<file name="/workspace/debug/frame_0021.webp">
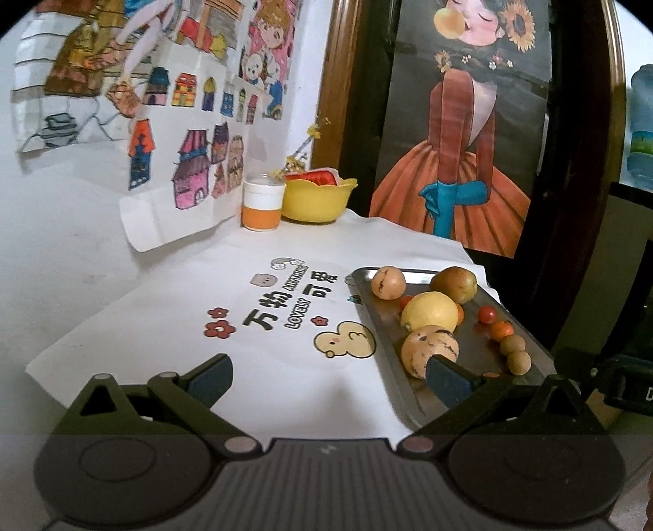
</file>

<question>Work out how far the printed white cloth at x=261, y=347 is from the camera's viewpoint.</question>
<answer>about 10.7 inches</answer>
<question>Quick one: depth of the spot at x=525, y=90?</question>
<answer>about 30.1 inches</answer>
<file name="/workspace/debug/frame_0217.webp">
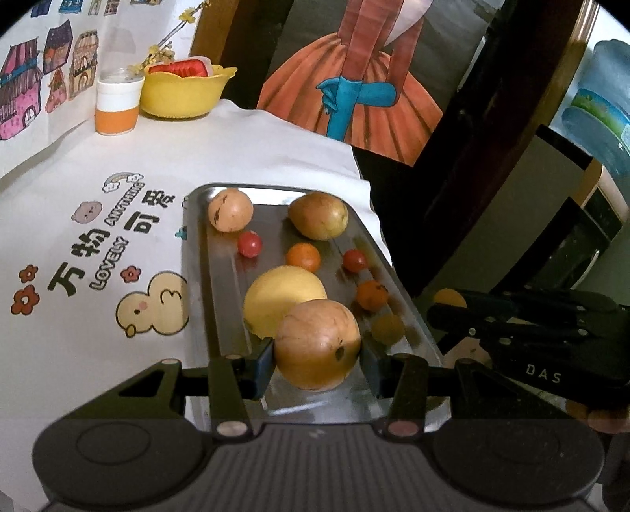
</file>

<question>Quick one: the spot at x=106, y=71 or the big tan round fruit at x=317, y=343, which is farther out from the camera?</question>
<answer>the spot at x=106, y=71</answer>
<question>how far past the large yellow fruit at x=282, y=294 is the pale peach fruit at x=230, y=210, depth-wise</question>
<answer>about 3.2 inches</answer>
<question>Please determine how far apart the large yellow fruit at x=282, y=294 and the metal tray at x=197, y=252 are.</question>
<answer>about 4.0 inches</answer>
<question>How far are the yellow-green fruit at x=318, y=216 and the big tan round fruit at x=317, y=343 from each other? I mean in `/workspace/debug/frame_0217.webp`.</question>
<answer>about 7.4 inches</answer>
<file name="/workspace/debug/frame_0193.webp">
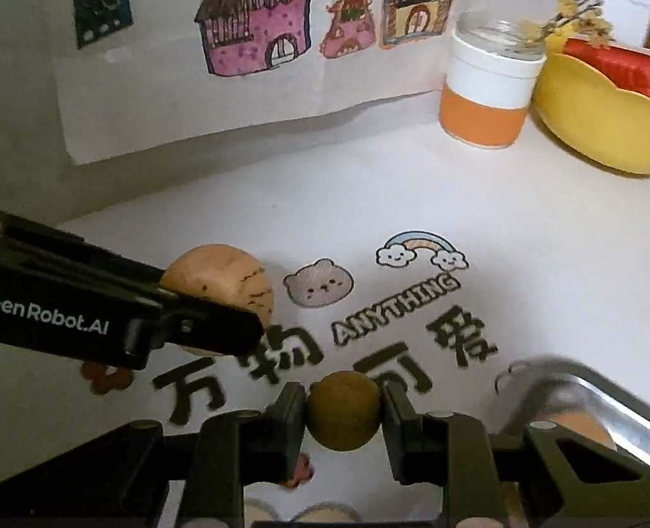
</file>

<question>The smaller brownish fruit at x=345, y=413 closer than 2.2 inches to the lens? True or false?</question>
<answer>false</answer>
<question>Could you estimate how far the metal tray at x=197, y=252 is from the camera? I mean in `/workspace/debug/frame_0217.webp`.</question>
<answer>about 9.5 inches</answer>
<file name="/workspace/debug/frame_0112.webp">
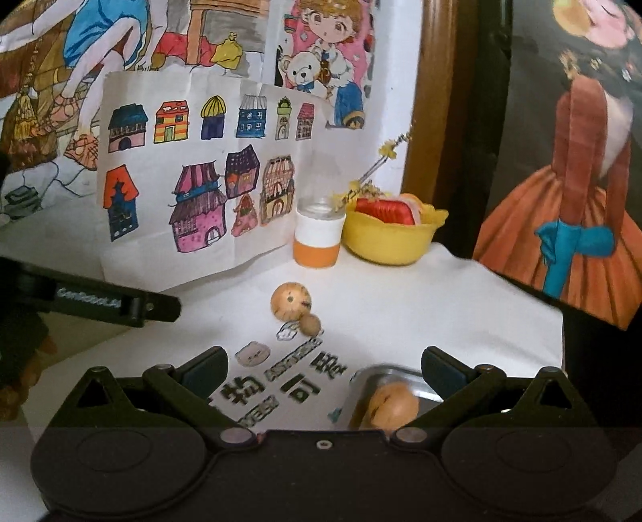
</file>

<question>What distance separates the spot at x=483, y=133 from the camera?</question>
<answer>about 26.2 inches</answer>
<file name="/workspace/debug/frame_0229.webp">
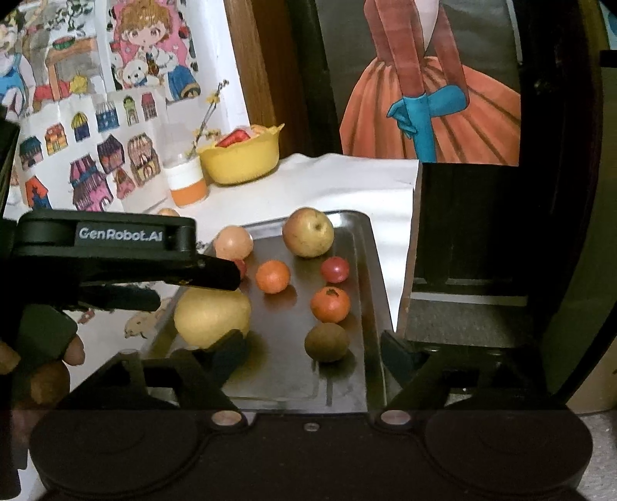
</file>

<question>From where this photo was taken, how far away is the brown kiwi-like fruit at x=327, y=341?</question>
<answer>about 7.2 inches</answer>
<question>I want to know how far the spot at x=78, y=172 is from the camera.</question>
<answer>about 14.0 inches</answer>
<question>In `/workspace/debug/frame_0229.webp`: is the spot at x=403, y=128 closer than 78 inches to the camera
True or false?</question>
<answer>true</answer>
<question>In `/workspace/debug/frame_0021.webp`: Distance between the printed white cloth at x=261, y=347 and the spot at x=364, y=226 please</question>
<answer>about 20.6 inches</answer>
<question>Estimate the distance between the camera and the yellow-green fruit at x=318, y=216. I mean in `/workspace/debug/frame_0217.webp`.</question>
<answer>about 11.7 inches</answer>
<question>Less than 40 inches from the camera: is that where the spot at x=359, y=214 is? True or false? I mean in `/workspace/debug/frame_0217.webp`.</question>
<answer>true</answer>
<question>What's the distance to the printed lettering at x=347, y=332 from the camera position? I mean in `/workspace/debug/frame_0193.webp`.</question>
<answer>about 9.7 inches</answer>
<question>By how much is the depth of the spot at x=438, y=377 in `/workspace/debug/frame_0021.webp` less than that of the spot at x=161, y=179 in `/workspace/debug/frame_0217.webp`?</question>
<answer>7.6 inches</answer>
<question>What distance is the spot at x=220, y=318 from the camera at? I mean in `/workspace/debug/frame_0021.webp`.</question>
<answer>about 11.8 inches</answer>
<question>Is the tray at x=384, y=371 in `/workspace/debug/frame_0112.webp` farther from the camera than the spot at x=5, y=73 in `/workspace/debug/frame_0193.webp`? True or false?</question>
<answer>true</answer>
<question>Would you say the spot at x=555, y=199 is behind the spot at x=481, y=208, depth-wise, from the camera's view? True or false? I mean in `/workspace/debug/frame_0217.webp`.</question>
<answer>false</answer>
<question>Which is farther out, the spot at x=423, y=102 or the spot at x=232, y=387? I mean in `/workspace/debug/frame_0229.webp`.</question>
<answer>the spot at x=423, y=102</answer>
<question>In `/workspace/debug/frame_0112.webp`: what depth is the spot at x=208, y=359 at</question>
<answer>about 4.3 inches</answer>
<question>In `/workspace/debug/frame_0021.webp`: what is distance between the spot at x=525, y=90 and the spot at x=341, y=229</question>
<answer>about 35.8 inches</answer>
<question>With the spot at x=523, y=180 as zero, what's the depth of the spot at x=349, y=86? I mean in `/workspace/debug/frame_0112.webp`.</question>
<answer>about -6.5 inches</answer>
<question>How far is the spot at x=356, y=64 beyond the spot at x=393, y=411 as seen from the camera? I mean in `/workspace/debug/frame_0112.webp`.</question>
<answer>about 8.7 inches</answer>
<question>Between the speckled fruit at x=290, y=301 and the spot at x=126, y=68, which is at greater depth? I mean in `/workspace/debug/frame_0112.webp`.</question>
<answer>the speckled fruit at x=290, y=301</answer>
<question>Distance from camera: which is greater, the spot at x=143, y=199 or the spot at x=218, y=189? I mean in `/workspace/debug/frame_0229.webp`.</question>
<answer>the spot at x=218, y=189</answer>
